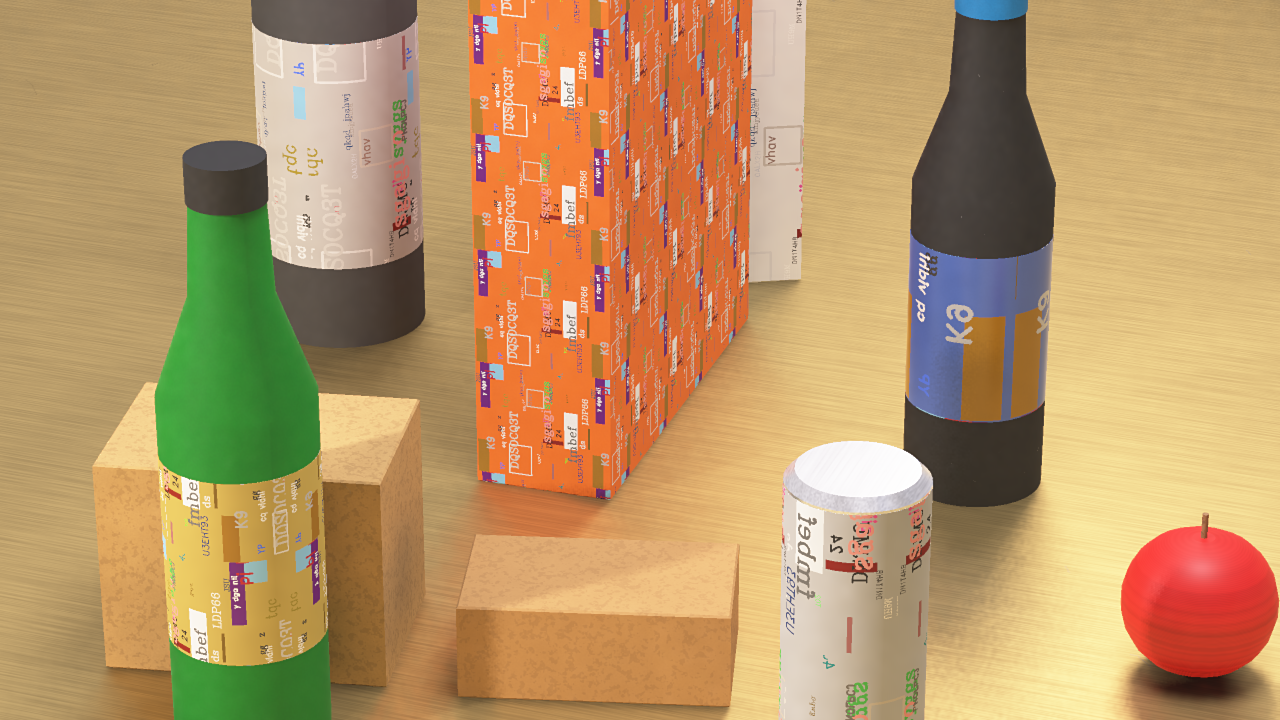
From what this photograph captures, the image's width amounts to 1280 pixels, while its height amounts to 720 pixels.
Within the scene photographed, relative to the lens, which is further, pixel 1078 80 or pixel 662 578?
pixel 1078 80

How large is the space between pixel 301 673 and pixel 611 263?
250 millimetres

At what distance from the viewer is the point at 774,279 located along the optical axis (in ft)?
5.861

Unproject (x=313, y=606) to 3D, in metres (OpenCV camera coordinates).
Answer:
(-0.122, 0.092, 1.368)

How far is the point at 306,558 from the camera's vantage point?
53.40 inches

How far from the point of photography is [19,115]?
199.5 cm

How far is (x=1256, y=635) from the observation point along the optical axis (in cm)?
141.0

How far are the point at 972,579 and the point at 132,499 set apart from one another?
0.348 meters

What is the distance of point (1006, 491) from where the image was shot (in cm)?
156.6

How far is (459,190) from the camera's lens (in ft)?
6.220

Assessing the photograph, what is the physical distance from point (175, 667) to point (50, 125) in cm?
66.5

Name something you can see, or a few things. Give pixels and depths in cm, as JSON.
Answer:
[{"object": "bottle", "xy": [240, 467], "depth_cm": 132.6}]

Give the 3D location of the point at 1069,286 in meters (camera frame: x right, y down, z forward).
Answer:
(0.209, -0.036, 1.782)

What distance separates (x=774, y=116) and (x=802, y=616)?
49.5 cm

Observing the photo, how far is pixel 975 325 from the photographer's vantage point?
1.531 meters

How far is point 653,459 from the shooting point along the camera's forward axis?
1.609m

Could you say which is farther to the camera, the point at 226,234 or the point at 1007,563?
the point at 1007,563
